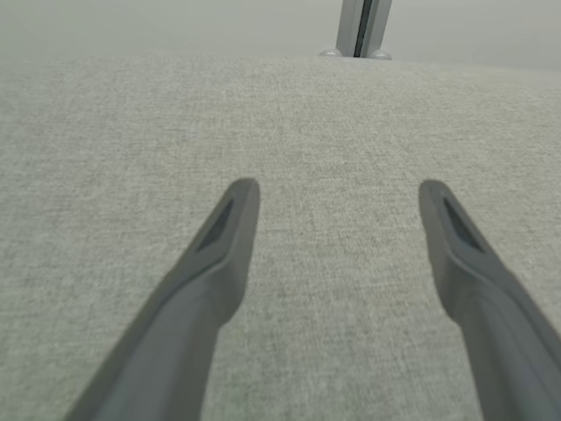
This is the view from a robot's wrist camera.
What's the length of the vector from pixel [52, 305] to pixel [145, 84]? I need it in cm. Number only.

14.5

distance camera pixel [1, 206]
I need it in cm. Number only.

16.7

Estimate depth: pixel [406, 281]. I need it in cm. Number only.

14.5

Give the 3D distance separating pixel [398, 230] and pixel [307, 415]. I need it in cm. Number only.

7.4

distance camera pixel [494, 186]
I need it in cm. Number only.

18.2

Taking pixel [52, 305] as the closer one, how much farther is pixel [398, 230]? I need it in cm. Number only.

2.3

